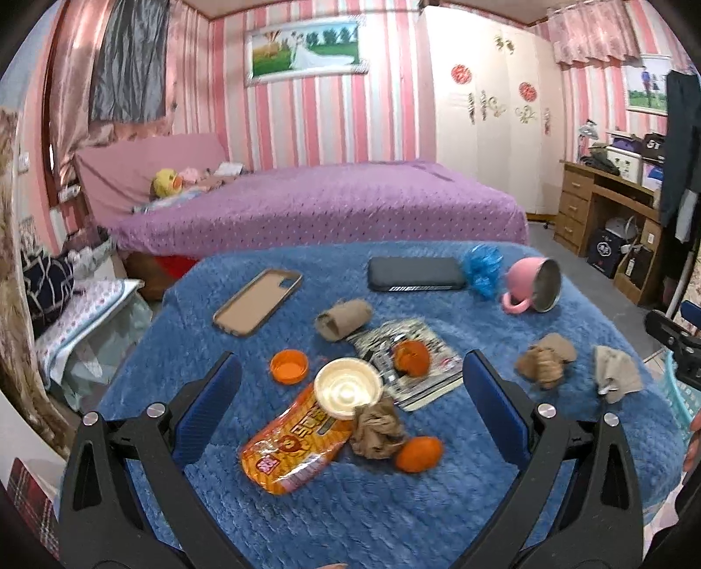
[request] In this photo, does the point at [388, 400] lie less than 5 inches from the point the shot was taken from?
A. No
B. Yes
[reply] A
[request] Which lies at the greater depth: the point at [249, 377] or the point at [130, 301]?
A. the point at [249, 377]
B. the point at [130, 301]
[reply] B
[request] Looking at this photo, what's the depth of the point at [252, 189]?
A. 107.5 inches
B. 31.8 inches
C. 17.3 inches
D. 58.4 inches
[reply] D
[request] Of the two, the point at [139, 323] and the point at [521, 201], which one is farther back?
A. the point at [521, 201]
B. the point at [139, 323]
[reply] A
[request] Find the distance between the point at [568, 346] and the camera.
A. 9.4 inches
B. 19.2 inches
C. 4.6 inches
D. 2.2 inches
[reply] A
